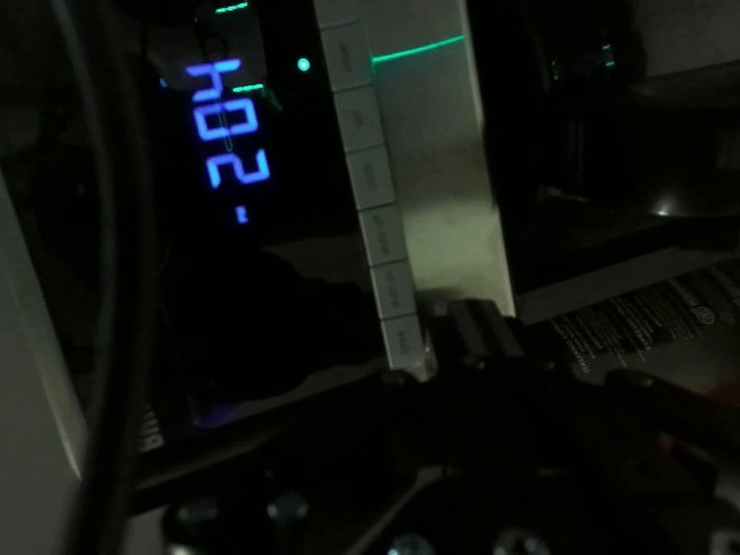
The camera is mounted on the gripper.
Question: Is the camera more than 30 cm away from the silver strip located at x=443, y=170? Answer in JSON.
Answer: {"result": false}

Question: How far away does the printed can located at x=709, y=340 sit from the point where this was shot (cm)? Round it. Answer in JSON.
Answer: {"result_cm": 31}

Question: Find the depth of the display located at x=231, y=128. Use cm. Round it. Answer in JSON.
Answer: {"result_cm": 15}

Question: Which object lies further away from the lens, point x=176, y=422 or point x=607, y=46? Answer in JSON.
Answer: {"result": "point x=607, y=46"}

